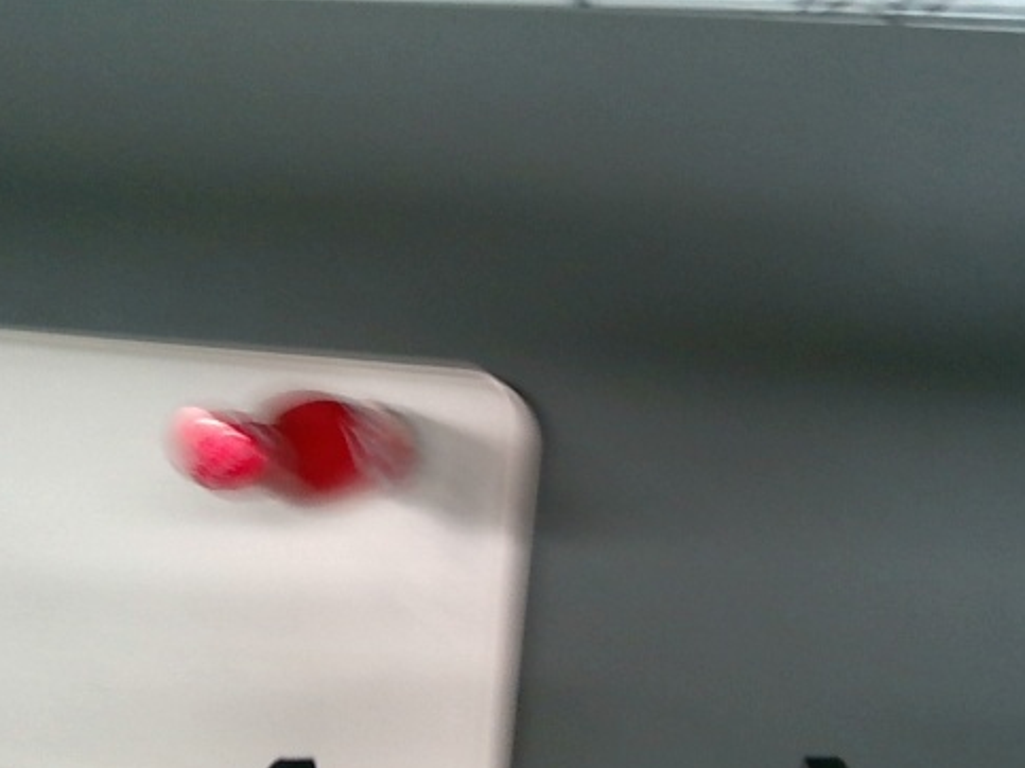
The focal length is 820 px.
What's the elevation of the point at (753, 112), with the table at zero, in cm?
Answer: 0.0
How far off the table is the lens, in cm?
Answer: 45.9
